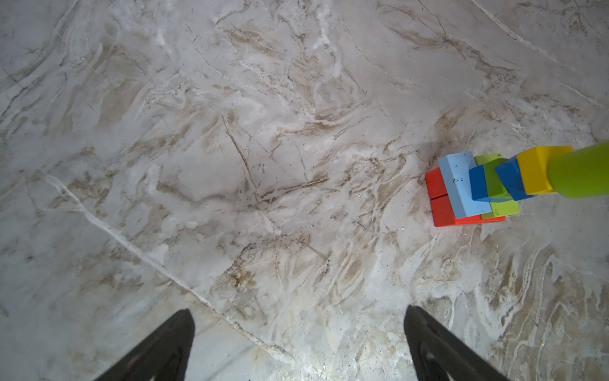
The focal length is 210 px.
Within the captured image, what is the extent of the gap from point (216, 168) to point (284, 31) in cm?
19.3

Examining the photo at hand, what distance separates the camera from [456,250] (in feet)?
0.804

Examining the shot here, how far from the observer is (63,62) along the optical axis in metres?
0.241

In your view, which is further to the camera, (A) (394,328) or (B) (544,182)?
(A) (394,328)

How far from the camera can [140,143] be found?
0.759ft

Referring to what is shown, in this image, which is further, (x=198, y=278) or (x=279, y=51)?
(x=279, y=51)

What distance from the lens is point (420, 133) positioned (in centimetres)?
27.1

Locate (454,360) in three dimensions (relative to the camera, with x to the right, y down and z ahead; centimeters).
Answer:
(4.6, 4.5, 6.4)

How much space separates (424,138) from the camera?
27.0 centimetres

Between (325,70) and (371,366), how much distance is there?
316mm

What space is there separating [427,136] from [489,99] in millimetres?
113

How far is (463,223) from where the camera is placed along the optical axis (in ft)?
0.724

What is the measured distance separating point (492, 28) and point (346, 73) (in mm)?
246

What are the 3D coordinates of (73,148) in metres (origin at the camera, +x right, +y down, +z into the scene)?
(-0.237, -0.051, 0.223)

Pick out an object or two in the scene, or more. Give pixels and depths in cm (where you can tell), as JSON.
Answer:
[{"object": "yellow cube", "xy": [540, 171], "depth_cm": 15.4}, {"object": "light blue block", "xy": [461, 184], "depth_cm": 21.1}, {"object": "lime cylinder", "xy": [581, 175]}, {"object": "lime bar", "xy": [502, 208], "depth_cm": 21.0}]

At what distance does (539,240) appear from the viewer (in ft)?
0.848

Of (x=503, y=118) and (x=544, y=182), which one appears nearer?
(x=544, y=182)

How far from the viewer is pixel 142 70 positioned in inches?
9.77
